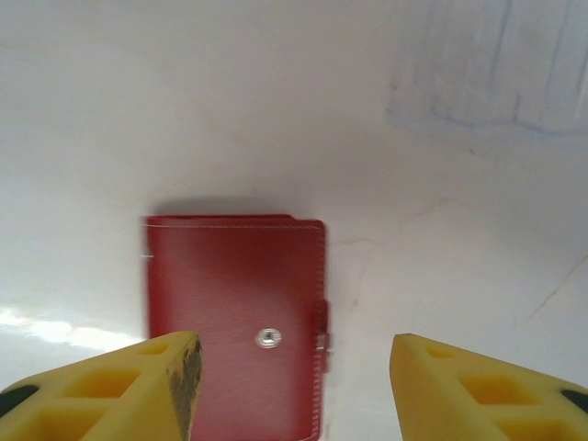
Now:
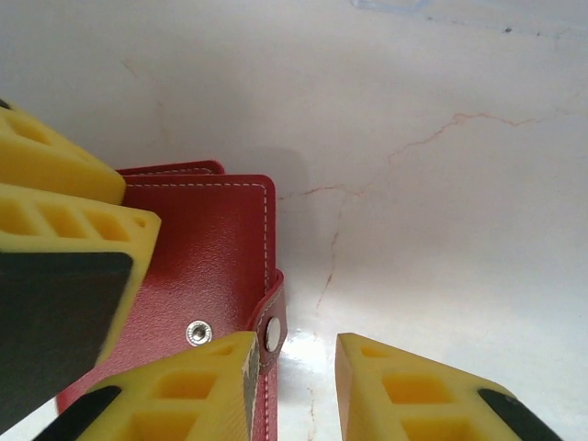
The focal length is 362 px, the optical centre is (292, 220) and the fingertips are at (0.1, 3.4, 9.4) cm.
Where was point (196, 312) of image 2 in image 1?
[268, 322]
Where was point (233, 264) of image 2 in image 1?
[296, 284]
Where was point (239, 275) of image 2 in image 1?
[300, 293]
